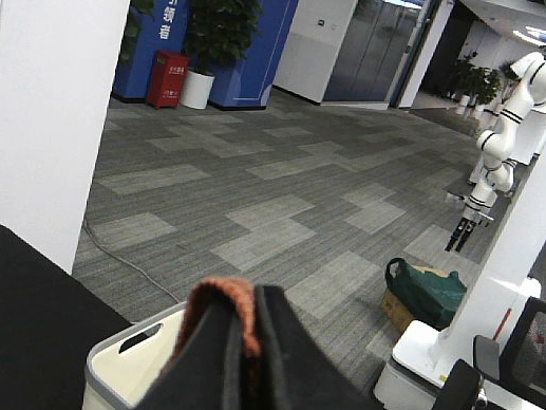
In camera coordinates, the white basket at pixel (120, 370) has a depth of 712 millimeters.
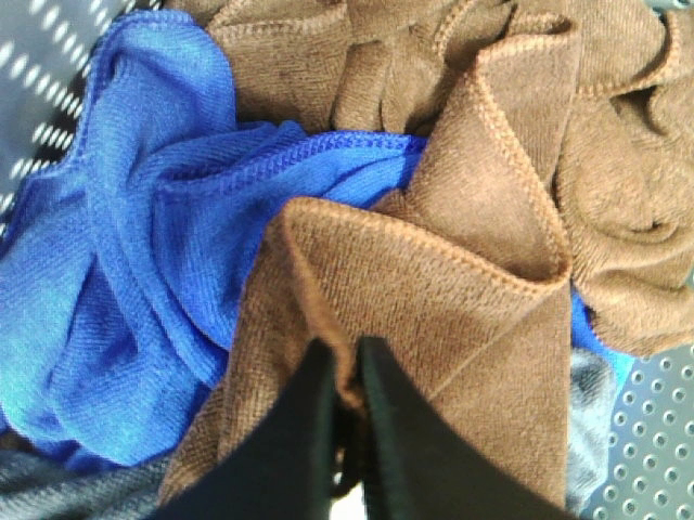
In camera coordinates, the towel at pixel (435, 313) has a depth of 155 millimeters.
